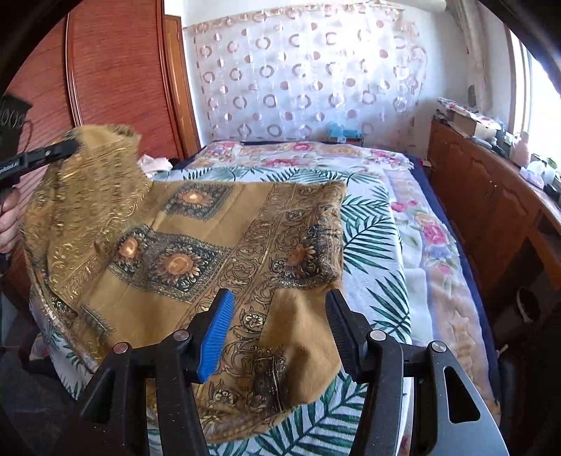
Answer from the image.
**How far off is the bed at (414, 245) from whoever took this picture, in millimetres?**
604 millimetres

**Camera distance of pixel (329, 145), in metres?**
1.311 metres

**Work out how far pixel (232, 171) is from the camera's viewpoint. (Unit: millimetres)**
484 millimetres

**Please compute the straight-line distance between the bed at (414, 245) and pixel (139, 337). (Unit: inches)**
28.6 inches

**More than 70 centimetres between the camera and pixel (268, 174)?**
no

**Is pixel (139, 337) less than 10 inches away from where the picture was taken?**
yes

